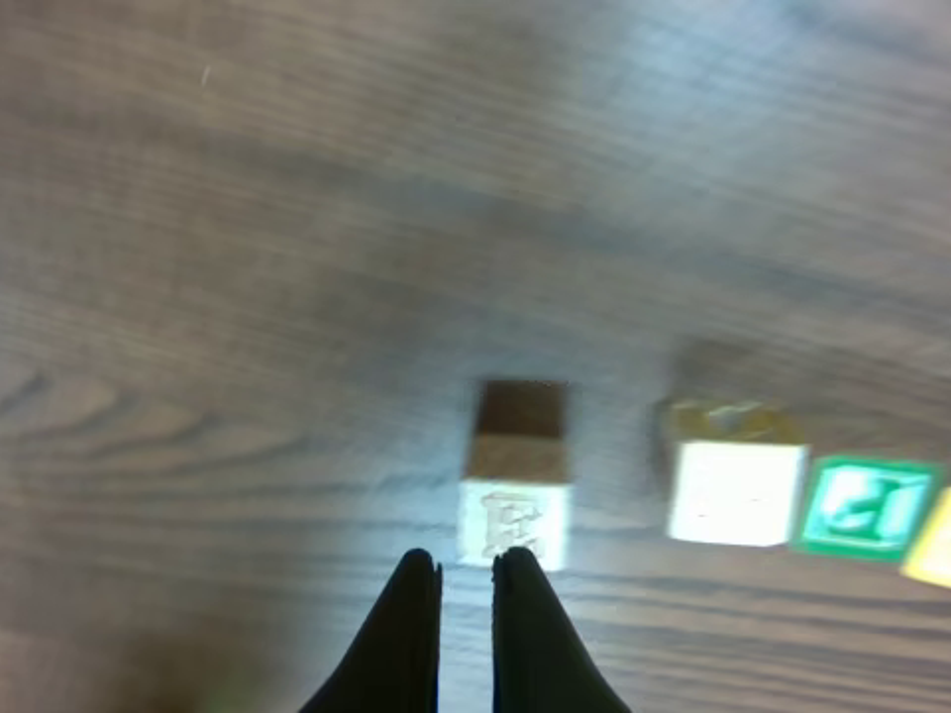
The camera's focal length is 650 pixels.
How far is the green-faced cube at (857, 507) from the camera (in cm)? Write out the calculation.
Physical span ≈ 3.0 cm
Edges: (807, 503), (925, 513)
Span in the image = √((925 - 807)² + (513 - 503)²) = 118 px
Depth = focal length × physical span / span in the image = 650 × 3.0 / 118 = 16.5 cm
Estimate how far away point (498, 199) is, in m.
0.182
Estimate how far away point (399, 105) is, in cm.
17.7
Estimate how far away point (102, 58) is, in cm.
18.2
